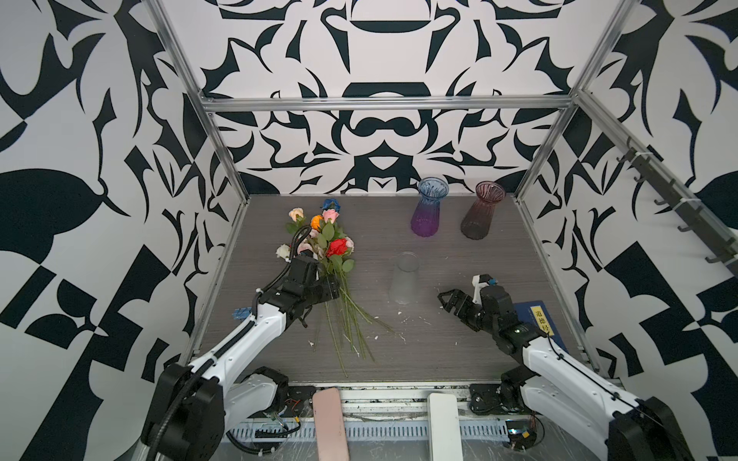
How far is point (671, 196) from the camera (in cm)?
61.2
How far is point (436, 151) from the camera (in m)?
1.135
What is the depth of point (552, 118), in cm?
102.2
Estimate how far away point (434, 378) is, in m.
0.795
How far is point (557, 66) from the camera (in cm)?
89.0
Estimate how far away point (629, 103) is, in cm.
76.2
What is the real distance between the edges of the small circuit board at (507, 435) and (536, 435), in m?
0.068
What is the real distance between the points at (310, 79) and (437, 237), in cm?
69.7
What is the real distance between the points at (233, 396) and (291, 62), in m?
0.869
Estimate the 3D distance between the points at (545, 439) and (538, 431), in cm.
1.9
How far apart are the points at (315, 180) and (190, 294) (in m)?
0.615
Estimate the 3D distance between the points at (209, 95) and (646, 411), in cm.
128.9
